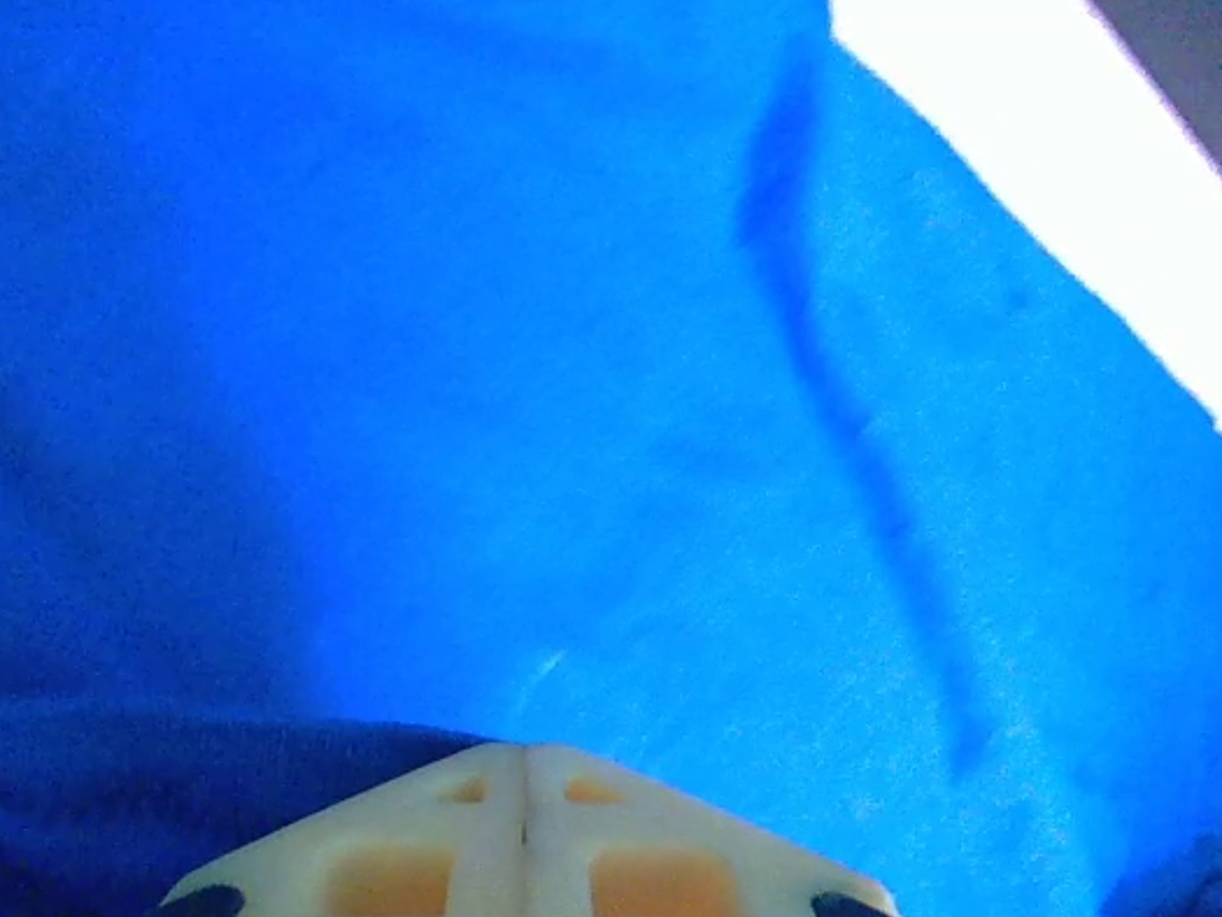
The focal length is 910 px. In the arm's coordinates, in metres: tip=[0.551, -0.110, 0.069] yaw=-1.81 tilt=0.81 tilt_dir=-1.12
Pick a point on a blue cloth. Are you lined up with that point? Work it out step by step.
Blue cloth: pixel (322, 310)
Where the gripper would land, going straight down: (297, 687)
Offset right in the picture ≈ 0.004 m
Offset up in the picture ≈ 0.056 m
Picture right, in the arm's axes = (cos(yaw), sin(yaw)) = (cos(-1.81), sin(-1.81)) = (-0.237, -0.972)
Picture up, in the arm's axes = (-sin(yaw), cos(yaw)) = (0.972, -0.237)
Move = offset right * picture right + offset up * picture up = 0.004 * (-0.237, -0.972) + 0.056 * (0.972, -0.237) = (0.053, -0.017) m
Goal = tip + move = (0.551, -0.110) + (0.053, -0.017) = (0.604, -0.127) m
Distance to move = sqrt(0.053^2 + (-0.017)^2) = 0.056 m
Lined up (within 0.02 m)? 0.056 >= 0.02, so no
